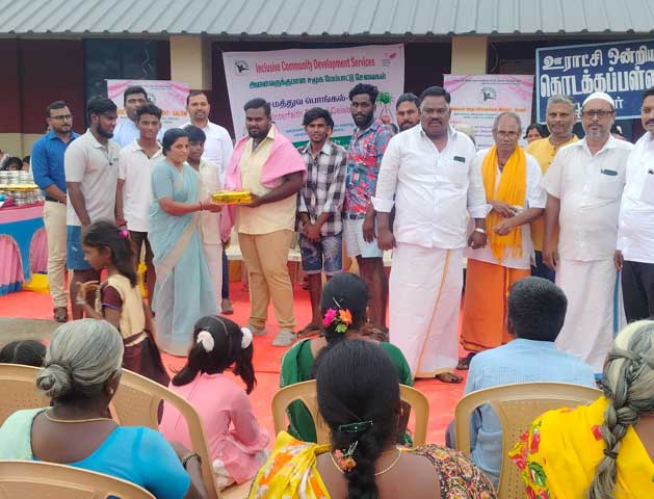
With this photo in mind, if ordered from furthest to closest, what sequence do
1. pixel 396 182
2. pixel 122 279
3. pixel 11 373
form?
pixel 396 182
pixel 122 279
pixel 11 373

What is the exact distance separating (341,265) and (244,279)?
232 centimetres

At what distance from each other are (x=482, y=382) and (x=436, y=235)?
7.72 feet

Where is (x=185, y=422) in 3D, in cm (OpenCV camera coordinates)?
(-52, 63, 309)

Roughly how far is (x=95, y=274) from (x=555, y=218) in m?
3.50

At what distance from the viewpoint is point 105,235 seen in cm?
443

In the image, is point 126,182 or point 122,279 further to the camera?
point 126,182

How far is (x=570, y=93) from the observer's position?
9.78 m

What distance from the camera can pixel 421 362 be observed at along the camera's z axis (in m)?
5.79

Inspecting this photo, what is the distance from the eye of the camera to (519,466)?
246 centimetres

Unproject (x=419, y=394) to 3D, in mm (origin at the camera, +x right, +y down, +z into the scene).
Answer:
(325, 509, 2961)

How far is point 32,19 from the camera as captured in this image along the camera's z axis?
36.3 feet

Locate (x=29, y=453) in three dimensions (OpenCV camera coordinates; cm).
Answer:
(-81, 55, 229)

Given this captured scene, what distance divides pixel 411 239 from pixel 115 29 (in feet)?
21.6

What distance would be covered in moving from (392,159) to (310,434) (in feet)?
8.84

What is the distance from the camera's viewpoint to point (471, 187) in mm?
5688

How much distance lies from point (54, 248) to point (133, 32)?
4.23 meters

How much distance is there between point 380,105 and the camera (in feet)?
34.9

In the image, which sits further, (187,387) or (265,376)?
(265,376)

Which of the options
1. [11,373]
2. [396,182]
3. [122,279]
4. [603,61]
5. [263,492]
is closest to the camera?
[263,492]

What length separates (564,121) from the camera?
239 inches

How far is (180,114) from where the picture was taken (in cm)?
1050

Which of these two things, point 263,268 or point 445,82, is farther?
point 445,82
